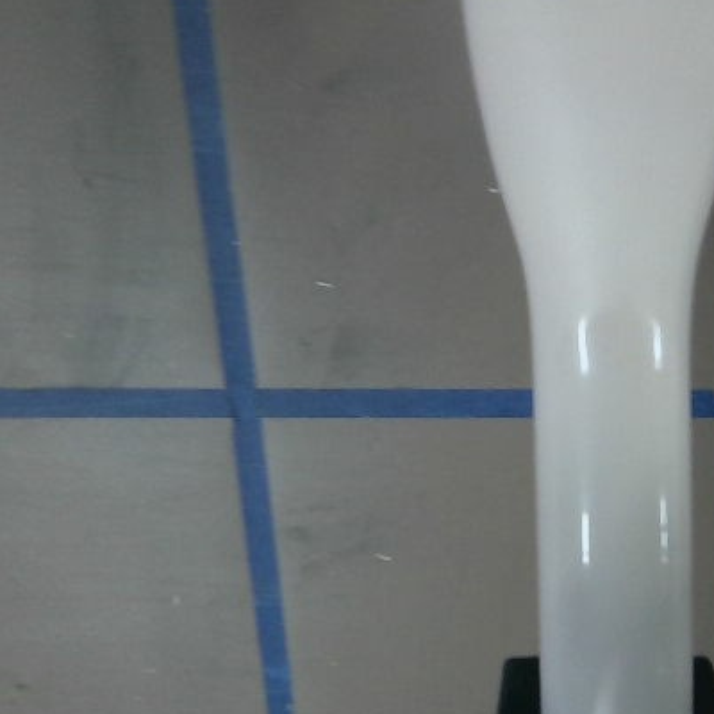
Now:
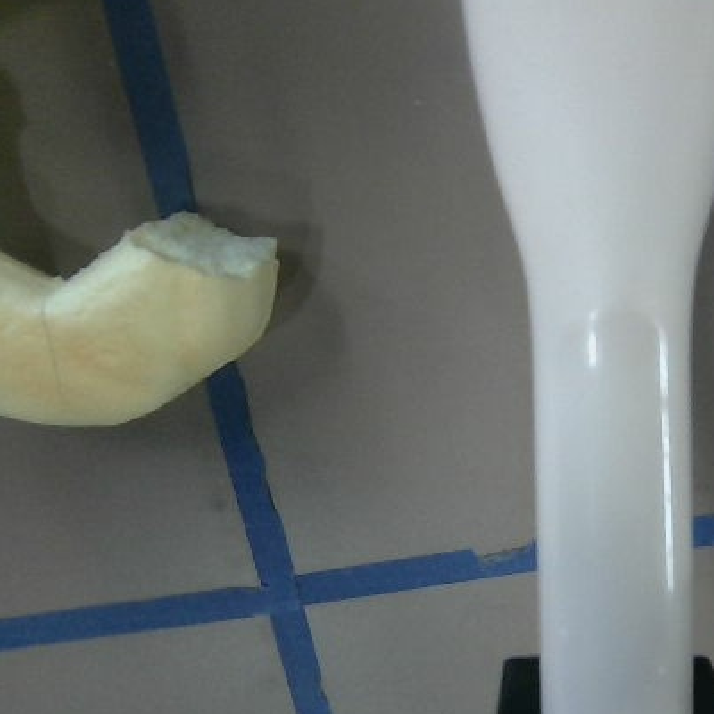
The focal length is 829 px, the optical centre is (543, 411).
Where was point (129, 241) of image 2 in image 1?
out of view
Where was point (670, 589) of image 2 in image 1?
moved
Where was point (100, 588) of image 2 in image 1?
out of view
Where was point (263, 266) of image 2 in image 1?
out of view
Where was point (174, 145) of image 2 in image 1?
out of view
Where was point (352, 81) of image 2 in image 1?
out of view
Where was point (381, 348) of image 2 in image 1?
out of view
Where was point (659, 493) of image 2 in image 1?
moved
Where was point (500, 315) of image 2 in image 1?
out of view
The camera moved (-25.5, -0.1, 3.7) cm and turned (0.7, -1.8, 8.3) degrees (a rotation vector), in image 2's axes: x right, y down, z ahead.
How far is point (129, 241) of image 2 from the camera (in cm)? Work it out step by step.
In image 1: out of view, so can't triangulate
Depth by eye ≈ 17.3 cm
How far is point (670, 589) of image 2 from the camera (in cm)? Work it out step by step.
In image 1: it moved, so can't triangulate
Depth by eye ≈ 11.6 cm
